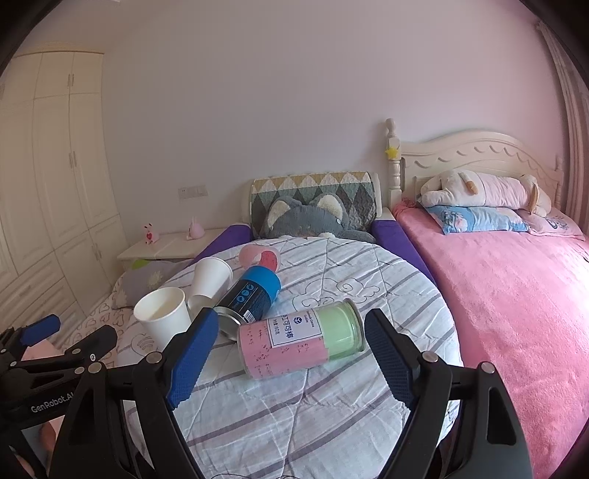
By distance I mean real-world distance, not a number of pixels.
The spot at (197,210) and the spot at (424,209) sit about 57 inches from each other.
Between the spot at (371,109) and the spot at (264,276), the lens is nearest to the spot at (264,276).
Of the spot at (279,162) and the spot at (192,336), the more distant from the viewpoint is the spot at (279,162).
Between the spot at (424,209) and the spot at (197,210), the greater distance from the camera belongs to the spot at (197,210).
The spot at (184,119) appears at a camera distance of 49 inches.
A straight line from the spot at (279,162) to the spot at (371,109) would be 24 inches long.
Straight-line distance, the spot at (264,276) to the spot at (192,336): 10 inches.
